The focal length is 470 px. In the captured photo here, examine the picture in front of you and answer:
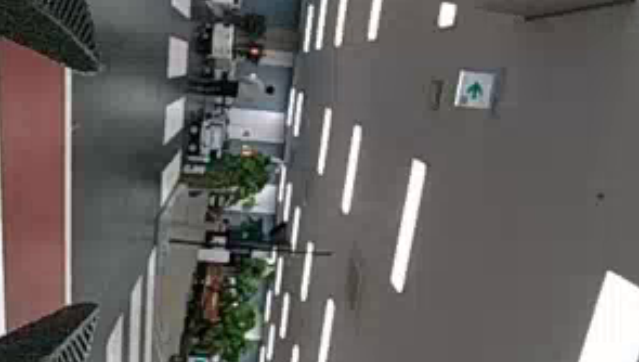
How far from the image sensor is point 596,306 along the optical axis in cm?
218.2

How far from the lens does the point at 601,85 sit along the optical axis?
230.9 centimetres

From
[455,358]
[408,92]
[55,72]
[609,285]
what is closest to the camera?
[609,285]

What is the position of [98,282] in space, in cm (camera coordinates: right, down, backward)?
(-192.4, 88.7, -392.8)

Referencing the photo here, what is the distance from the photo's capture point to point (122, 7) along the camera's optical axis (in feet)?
12.757

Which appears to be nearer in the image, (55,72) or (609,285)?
(609,285)

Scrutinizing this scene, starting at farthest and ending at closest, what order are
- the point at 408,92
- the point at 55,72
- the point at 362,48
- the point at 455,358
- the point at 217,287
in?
the point at 217,287 → the point at 362,48 → the point at 408,92 → the point at 455,358 → the point at 55,72

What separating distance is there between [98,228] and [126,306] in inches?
62.65

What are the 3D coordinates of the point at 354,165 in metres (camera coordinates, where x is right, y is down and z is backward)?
(0.485, -0.219, -6.849)

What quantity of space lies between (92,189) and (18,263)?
119.9 centimetres

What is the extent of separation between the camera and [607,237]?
7.145ft

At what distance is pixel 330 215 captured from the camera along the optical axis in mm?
8290

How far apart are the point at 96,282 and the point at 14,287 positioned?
60.46 inches

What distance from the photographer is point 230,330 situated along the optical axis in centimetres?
1136.6

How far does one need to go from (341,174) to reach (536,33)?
4971mm

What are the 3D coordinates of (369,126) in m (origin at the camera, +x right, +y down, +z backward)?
(0.649, -0.722, -6.339)

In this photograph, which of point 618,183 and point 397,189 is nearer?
point 618,183

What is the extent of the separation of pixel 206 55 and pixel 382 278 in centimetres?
787.8

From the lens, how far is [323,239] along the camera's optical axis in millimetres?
8511

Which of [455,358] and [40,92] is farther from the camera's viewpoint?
[455,358]

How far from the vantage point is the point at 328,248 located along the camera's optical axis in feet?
26.768

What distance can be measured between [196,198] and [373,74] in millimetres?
5381

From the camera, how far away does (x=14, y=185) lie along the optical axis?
7.534 feet
